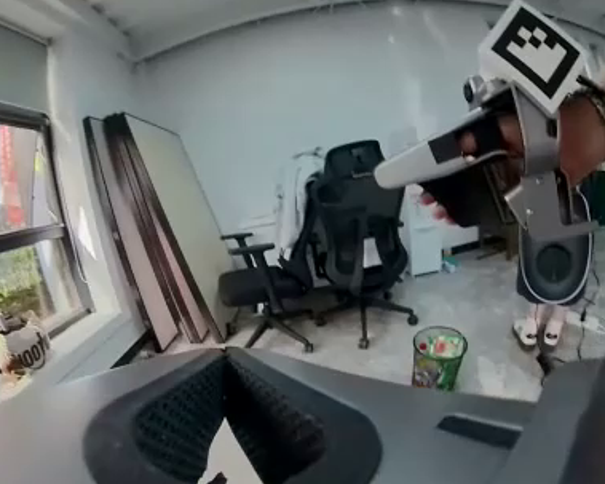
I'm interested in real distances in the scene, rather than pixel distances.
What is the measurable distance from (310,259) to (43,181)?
2.05 m

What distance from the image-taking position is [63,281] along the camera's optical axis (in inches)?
46.16

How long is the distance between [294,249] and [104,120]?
1689 mm

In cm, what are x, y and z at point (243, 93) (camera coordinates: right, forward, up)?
(-52.3, 217.1, 152.5)

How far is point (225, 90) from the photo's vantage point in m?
2.14

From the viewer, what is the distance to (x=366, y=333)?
1573 mm

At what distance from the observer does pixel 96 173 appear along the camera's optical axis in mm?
1215

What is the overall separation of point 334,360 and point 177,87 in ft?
9.47

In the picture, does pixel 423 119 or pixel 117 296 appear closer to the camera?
pixel 117 296

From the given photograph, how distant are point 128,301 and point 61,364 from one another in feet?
2.37

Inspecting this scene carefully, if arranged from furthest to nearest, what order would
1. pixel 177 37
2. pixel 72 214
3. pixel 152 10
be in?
pixel 177 37 → pixel 152 10 → pixel 72 214

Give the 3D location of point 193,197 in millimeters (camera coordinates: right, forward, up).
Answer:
(-975, 2021, 415)

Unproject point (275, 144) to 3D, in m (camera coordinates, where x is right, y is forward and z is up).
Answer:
(-0.236, 2.309, 0.971)

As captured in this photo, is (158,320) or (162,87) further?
(162,87)

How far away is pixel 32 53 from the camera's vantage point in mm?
718

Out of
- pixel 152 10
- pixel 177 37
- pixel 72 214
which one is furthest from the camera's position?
pixel 177 37

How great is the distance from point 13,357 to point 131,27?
302.2 cm

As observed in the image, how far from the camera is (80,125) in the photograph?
3.613 ft

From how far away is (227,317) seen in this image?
185.1cm

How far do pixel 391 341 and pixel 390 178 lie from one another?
62.70 inches

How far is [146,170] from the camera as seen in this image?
1373mm

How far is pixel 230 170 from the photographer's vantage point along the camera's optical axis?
7.566ft

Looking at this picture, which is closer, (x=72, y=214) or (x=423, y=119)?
(x=72, y=214)
